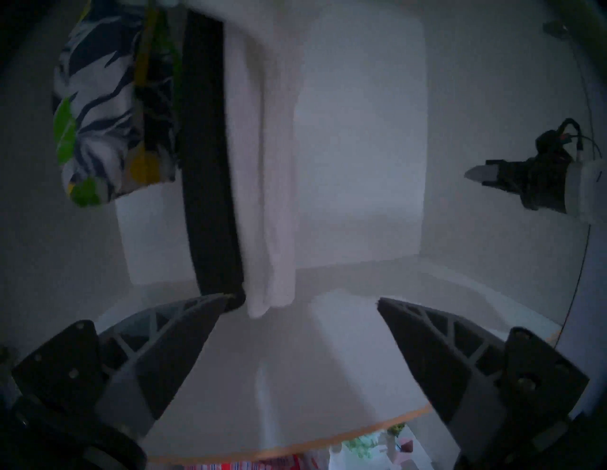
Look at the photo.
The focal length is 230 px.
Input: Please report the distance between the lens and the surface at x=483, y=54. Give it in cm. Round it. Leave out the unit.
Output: 48
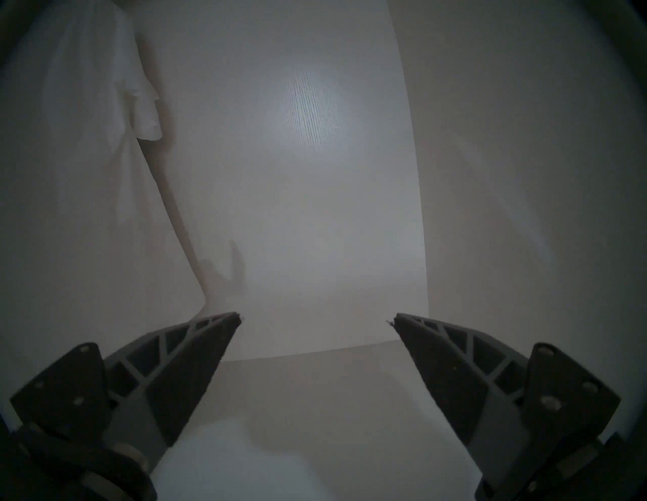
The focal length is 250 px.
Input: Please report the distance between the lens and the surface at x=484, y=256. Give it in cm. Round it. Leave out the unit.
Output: 31
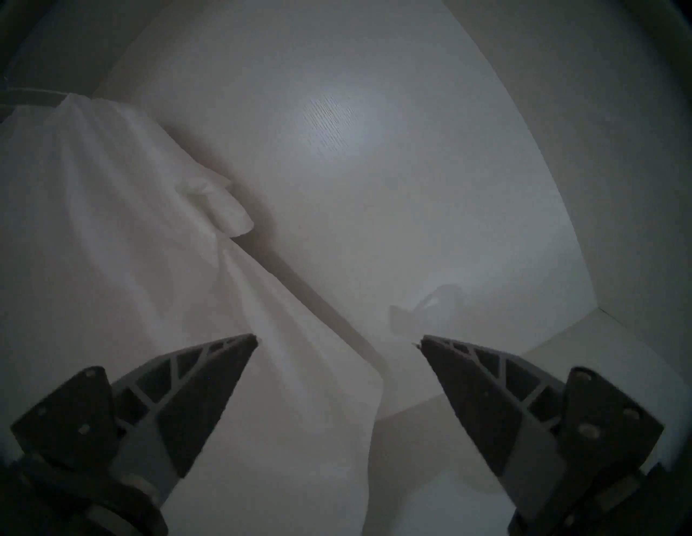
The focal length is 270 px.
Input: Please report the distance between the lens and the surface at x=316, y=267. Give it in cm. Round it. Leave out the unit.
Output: 49
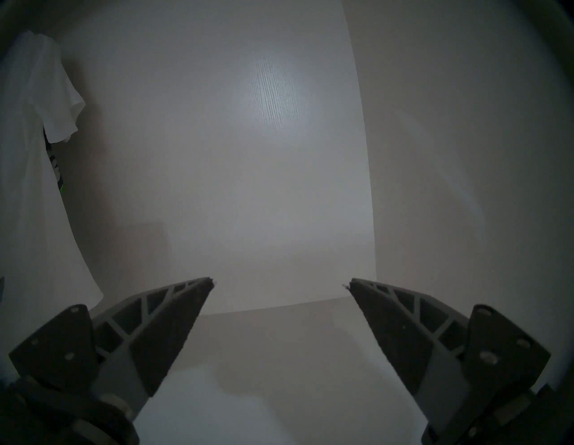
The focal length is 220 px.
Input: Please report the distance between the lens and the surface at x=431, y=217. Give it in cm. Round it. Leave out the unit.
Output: 29
